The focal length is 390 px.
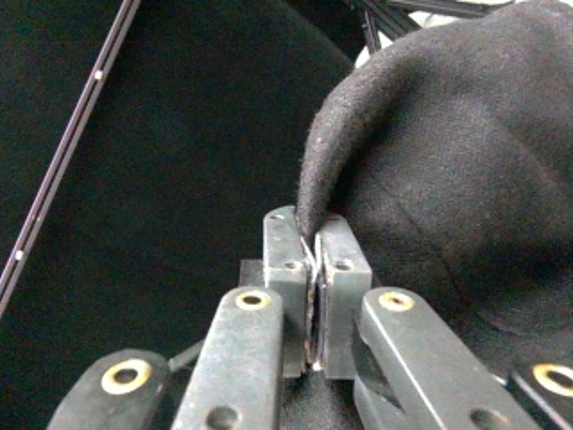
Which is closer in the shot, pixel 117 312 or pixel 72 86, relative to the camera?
pixel 72 86

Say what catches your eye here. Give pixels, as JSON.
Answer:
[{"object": "black cloth", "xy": [480, 169]}]

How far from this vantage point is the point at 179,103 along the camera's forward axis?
1.191 meters

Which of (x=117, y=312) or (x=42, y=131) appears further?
(x=117, y=312)

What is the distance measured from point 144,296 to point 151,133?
1.675 ft

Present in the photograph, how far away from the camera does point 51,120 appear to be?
1.006 m

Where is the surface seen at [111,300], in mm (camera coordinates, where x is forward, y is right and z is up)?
(1167, -536, -261)

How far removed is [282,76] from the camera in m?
1.358

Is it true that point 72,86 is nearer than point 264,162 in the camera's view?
Yes

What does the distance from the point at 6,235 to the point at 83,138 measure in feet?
1.078

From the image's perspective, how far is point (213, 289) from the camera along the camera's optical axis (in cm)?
132.5

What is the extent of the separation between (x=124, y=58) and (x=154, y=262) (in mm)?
616

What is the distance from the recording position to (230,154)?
1.295 metres

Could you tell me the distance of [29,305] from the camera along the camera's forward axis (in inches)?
41.57

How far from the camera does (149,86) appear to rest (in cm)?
113.8

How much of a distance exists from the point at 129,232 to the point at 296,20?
905 mm

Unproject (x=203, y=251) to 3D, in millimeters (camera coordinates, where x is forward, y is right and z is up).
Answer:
(1290, -279, -122)

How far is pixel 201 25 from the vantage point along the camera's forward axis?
47.08 inches
